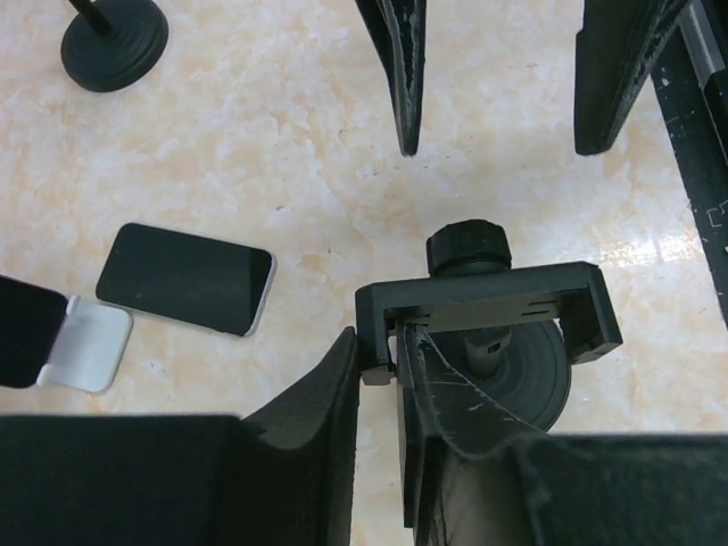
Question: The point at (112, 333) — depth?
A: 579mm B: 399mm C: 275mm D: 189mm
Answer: B

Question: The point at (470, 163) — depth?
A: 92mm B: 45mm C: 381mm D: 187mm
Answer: C

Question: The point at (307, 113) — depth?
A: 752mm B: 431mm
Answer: B

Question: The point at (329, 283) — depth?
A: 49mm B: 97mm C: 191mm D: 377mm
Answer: D

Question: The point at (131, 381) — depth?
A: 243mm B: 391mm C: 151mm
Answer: B

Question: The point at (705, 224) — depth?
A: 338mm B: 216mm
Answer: A

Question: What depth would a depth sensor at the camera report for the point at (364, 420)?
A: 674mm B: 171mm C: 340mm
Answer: C

